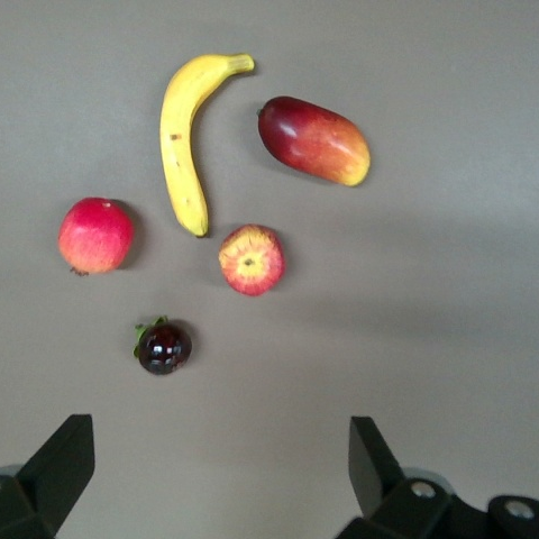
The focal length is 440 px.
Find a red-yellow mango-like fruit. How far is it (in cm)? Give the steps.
Pixel: (316, 138)
Edge pixels: (258, 120), (370, 160)
Size in pixels = √((370 − 258)² + (160 − 120)²) = 119 px
Actual size ≈ 11.7 cm
Distance from the camera = focal length × actual size ÷ size in pixels = 440 × 11.7 ÷ 119 = 43.3 cm
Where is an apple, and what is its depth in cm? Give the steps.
Pixel: (250, 257)
Edge pixels: (235, 230), (269, 290)
Size in pixels = √((269 − 235)² + (290 − 230)²) = 69 px
Actual size ≈ 6.9 cm
Distance from the camera = focal length × actual size ÷ size in pixels = 440 × 6.9 ÷ 69 = 44.0 cm
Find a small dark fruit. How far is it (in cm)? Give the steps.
Pixel: (164, 346)
Edge pixels: (144, 367), (182, 329)
Size in pixels = √((182 − 144)² + (367 − 329)²) = 54 px
Actual size ≈ 5.8 cm
Distance from the camera = focal length × actual size ÷ size in pixels = 440 × 5.8 ÷ 54 = 47.3 cm
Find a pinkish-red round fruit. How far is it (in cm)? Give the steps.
Pixel: (97, 234)
Edge pixels: (58, 236), (135, 236)
Size in pixels = 135 − 58 = 77 px
Actual size ≈ 7.5 cm
Distance from the camera = focal length × actual size ÷ size in pixels = 440 × 7.5 ÷ 77 = 42.9 cm
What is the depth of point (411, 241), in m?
0.481
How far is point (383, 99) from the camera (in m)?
0.452
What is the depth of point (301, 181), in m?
0.475
